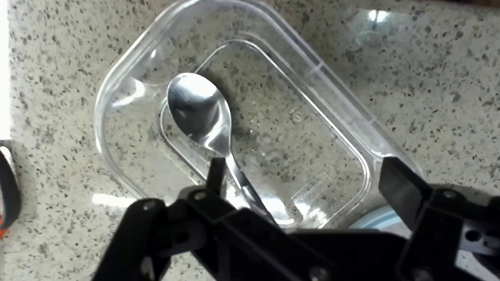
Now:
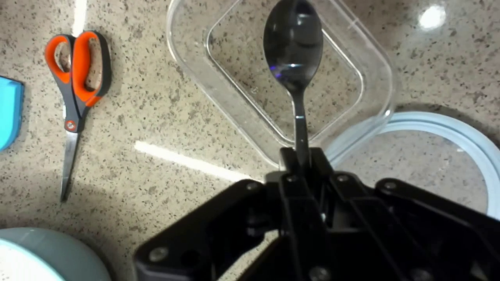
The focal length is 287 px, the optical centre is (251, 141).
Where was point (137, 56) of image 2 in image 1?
[52, 166]
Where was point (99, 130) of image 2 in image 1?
[15, 267]
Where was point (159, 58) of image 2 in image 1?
[84, 166]
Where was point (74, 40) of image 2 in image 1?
out of view
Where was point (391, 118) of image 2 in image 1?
hidden
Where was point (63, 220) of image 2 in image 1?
out of view
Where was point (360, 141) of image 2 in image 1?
hidden
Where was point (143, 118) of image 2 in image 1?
[75, 244]
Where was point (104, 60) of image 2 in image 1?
[3, 178]
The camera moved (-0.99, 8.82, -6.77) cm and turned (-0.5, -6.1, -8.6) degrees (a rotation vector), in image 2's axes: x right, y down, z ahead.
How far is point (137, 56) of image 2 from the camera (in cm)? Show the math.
In image 1: (52, 166)
Lens distortion: small
With the camera's turn undone = (52, 166) rotated by (0.5, 6.1, 8.6) degrees = (93, 136)
Disparity in y = 136 - 56 = 80 px
Pixels from centre = 136 - 141 = -5 px
Depth = (focal length * move down - pixels from centre * move ahead) / disparity = (287 * 8.82 - (-5) * (-6.77)) / 80 = (2531.34 - 33.85) / 80 = 2497.49 / 80 = 31.2 cm
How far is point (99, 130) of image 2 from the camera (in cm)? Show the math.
In image 1: (15, 267)
Lens distortion: small
With the camera's turn undone = (15, 267) rotated by (0.5, 6.1, 8.6) degrees = (49, 223)
Disparity in y = 223 - 130 = 93 px
Pixels from centre = 223 - 141 = 82 px
Depth = (focal length * move down - pixels from centre * move ahead) / disparity = (287 * 8.82 - 82 * (-6.77)) / 93 = (2531.34 - (-555.14)) / 93 = 3086.48 / 93 = 33.2 cm
